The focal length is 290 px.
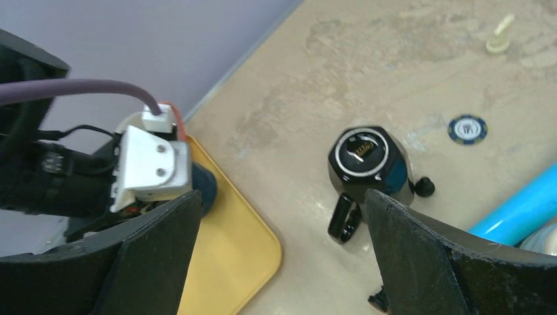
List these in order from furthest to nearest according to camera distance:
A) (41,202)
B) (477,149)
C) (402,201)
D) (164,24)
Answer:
1. (164,24)
2. (477,149)
3. (402,201)
4. (41,202)

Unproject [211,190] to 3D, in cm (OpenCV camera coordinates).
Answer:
(-9.9, 4.0, 39.1)

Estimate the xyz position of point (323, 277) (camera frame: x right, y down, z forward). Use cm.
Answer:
(4.6, 13.5, 33.1)

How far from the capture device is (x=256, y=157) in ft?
1.443

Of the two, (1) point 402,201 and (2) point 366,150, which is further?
(1) point 402,201

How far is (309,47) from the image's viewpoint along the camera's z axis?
1.614 ft

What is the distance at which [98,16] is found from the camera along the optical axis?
425 mm

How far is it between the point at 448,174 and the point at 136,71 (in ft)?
1.675

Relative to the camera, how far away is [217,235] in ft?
1.345

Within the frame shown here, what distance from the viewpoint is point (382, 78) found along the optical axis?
1.338 feet

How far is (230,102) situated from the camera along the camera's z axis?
515mm

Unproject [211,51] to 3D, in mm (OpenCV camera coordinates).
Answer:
(-143, -217, 560)

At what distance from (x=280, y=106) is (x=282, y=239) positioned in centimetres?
21.1

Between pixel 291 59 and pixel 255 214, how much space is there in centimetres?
27.6

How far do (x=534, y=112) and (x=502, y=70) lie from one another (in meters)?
0.067

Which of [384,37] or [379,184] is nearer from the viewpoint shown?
[379,184]

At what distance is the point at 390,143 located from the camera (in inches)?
9.72

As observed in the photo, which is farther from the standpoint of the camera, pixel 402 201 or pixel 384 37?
pixel 384 37

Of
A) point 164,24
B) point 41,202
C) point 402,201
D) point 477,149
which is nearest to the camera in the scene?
point 41,202

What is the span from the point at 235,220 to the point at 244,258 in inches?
2.24

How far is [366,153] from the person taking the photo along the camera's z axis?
0.253 m

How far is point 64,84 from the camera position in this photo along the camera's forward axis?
131 millimetres

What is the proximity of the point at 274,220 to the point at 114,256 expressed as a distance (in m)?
0.315
